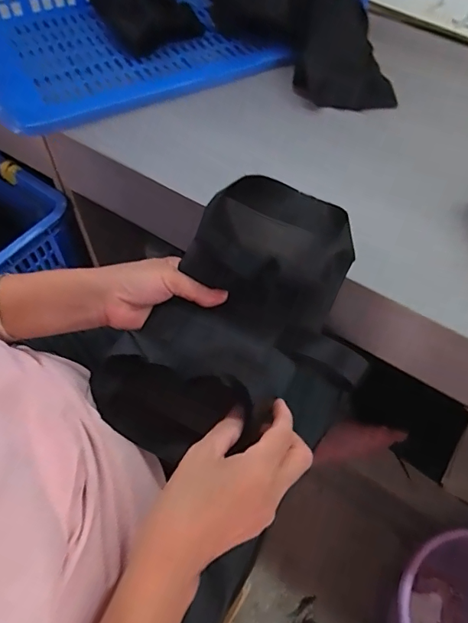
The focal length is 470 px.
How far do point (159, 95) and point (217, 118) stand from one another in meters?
0.10

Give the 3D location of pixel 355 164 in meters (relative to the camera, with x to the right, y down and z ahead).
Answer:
(0.175, -0.212, 0.659)

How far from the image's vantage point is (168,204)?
2.049ft

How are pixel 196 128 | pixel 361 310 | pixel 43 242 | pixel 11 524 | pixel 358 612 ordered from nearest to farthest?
pixel 11 524 → pixel 361 310 → pixel 196 128 → pixel 43 242 → pixel 358 612

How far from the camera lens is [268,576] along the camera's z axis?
993 mm

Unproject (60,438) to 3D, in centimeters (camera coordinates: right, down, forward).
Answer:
(-12.5, 9.1, 34.2)

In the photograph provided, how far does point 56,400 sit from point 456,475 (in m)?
0.81

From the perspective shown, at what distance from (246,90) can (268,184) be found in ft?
1.09

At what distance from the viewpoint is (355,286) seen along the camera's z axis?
524 mm

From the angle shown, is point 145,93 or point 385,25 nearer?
point 145,93

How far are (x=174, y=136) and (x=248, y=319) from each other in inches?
13.69

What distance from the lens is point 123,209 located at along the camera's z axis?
2.320 feet

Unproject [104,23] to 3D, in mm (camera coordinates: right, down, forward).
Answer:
(-220, -490, 777)

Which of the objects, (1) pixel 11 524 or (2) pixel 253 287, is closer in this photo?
(1) pixel 11 524

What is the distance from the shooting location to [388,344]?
55.9cm

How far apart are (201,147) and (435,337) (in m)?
0.41

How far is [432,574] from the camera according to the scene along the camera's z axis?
0.99 metres

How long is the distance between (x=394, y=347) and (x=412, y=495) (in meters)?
0.47

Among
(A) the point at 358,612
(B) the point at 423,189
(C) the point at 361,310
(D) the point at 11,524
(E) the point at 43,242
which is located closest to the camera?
(D) the point at 11,524

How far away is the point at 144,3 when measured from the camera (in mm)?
717

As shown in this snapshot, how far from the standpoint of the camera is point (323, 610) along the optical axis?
0.96m

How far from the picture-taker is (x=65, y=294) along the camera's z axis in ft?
1.40
